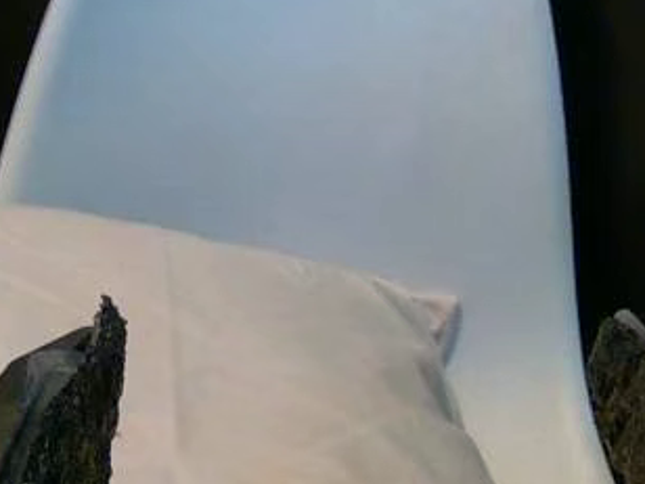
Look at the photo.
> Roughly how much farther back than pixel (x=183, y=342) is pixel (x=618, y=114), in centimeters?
Approx. 21.5 cm.
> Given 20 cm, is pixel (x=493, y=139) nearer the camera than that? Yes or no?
No.
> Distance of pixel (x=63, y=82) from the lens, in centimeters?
Approx. 50.8 cm.
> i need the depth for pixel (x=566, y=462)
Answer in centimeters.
Approx. 50.5 cm.
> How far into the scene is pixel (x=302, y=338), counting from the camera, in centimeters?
Approx. 35.8 cm.
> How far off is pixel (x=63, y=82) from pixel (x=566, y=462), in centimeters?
Approx. 37.9 cm.
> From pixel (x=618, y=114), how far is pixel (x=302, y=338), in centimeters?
Approx. 29.1 cm.
